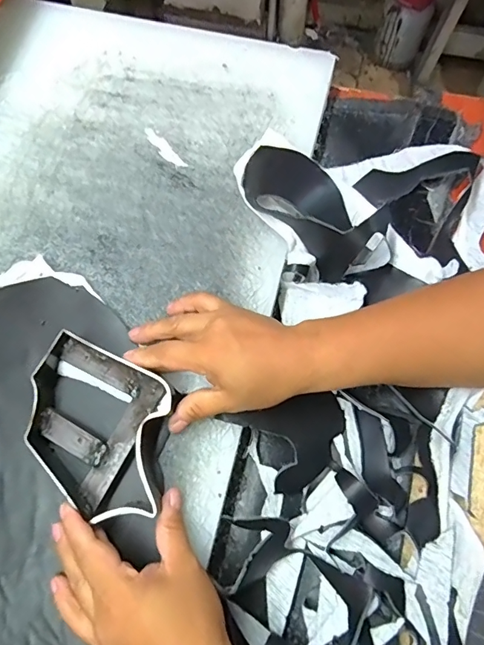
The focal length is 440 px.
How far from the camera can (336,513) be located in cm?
35.1

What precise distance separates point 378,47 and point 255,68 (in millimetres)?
1560

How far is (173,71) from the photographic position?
46.9 cm

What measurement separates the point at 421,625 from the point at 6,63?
649mm

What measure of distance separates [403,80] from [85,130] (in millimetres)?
1666

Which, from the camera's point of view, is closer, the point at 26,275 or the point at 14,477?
the point at 14,477

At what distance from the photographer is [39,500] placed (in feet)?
1.162

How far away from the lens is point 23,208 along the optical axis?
425 millimetres

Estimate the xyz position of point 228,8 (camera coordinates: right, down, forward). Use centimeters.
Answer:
(-4.8, -115.4, 161.3)

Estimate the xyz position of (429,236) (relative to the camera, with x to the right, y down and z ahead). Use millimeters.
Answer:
(184, -85, 430)

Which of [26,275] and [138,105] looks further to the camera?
[138,105]

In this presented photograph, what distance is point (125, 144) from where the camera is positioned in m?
0.445

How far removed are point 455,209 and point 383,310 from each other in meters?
0.153

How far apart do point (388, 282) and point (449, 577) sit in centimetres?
24.3

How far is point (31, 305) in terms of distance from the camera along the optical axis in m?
0.391

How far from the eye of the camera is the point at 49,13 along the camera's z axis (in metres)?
0.489

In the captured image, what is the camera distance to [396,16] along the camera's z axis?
1.533 meters

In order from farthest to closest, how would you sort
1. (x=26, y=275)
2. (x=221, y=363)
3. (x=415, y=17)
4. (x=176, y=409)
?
1. (x=415, y=17)
2. (x=26, y=275)
3. (x=176, y=409)
4. (x=221, y=363)

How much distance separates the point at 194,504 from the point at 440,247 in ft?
1.055

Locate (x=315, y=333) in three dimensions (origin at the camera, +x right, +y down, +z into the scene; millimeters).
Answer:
(58, 8, 345)

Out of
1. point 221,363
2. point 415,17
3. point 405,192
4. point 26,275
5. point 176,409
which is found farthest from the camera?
point 415,17

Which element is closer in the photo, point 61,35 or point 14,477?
point 14,477

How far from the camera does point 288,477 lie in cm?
37.5
